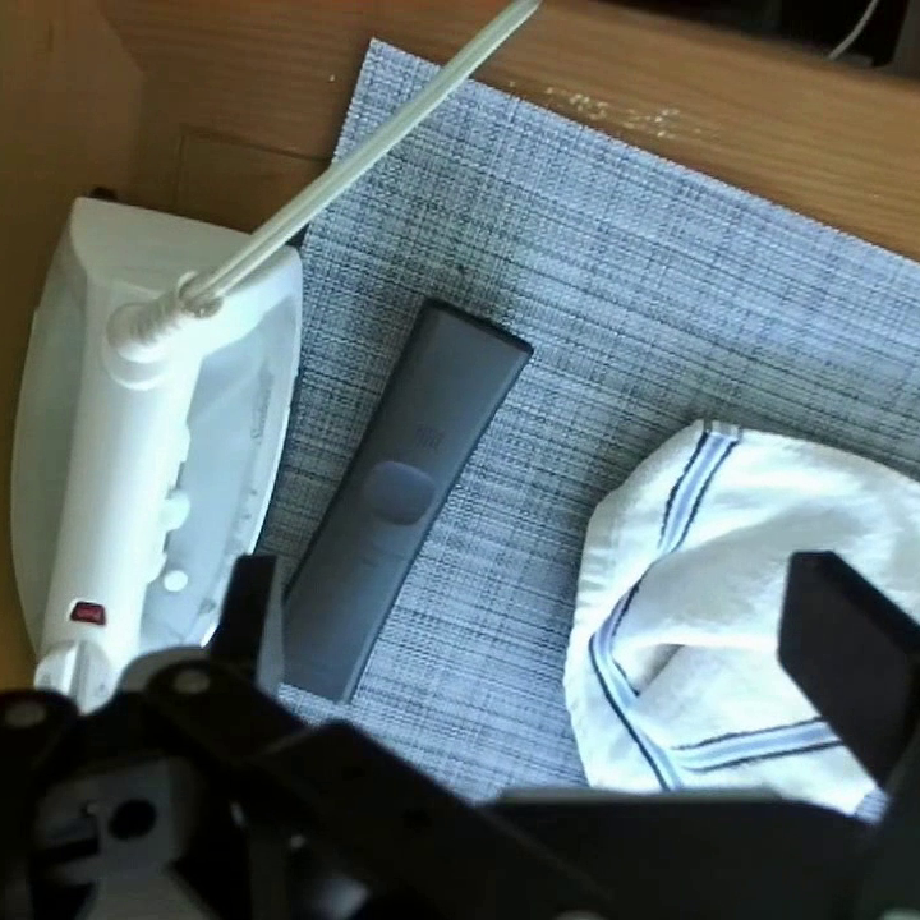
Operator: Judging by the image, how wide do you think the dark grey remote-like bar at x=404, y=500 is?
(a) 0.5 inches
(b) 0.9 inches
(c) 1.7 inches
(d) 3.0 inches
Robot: c
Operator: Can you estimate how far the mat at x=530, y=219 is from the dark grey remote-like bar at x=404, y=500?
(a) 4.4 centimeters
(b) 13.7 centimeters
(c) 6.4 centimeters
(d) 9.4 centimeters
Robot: b
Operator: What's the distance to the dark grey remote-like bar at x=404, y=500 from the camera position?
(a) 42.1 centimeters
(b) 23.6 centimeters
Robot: a
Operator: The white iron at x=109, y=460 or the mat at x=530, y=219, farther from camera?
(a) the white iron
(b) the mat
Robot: b
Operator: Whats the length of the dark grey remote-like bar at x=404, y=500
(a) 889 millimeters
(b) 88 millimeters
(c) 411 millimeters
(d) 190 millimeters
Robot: d
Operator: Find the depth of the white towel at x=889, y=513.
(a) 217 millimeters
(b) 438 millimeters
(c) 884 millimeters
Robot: b
